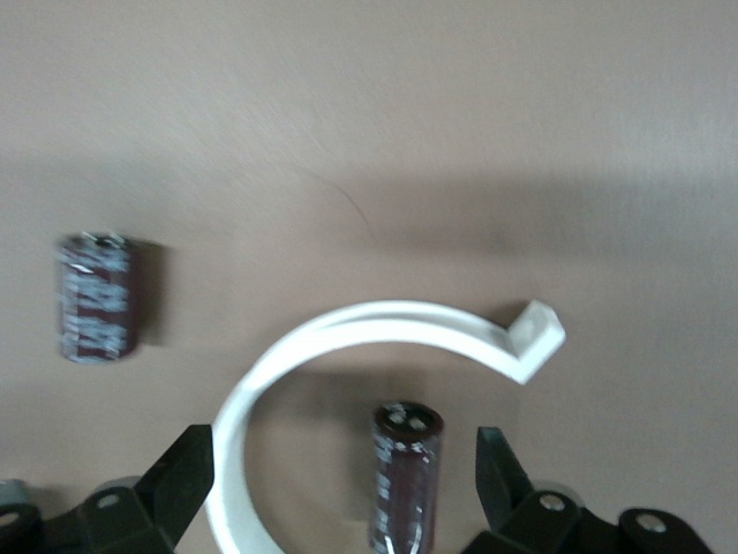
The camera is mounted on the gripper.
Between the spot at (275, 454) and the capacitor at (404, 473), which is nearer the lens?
capacitor at (404, 473)
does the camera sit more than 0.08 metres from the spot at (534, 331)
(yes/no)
Yes.
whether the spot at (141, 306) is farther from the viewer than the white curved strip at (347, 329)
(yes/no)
Yes.
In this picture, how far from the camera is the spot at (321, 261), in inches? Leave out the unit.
7.3
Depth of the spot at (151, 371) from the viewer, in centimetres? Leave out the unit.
20.3
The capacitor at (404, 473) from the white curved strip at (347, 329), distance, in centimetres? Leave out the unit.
6.5
